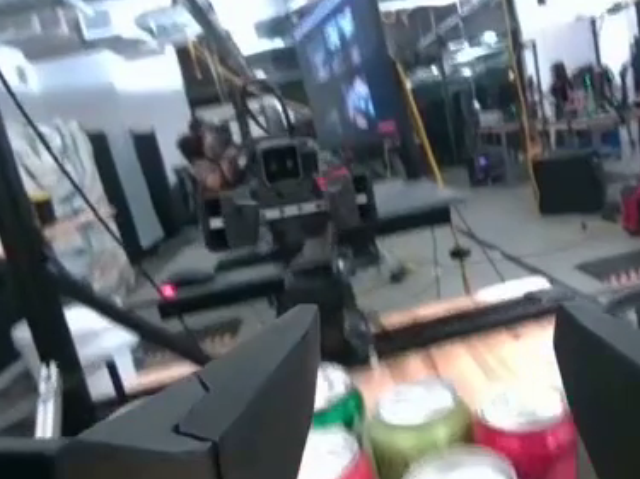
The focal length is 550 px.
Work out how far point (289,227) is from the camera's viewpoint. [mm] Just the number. 632
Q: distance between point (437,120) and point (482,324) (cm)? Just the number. 453.7
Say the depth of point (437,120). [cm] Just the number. 510.0
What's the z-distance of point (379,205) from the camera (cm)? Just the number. 127.4
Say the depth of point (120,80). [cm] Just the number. 485.7
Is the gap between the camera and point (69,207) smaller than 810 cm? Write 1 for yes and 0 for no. 1
